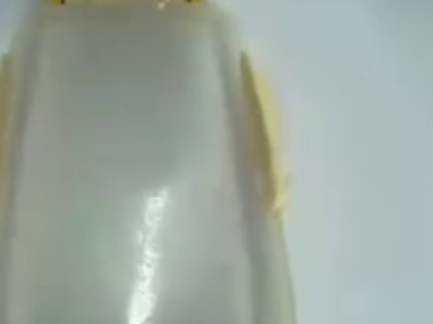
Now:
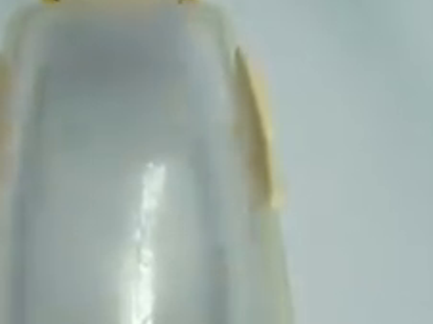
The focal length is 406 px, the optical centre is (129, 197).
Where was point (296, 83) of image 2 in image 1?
out of view
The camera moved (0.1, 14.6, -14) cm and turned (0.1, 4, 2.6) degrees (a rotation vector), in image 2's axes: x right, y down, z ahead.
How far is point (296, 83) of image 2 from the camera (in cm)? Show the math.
In image 1: out of view, so can't triangulate
Depth ≈ 27.5 cm
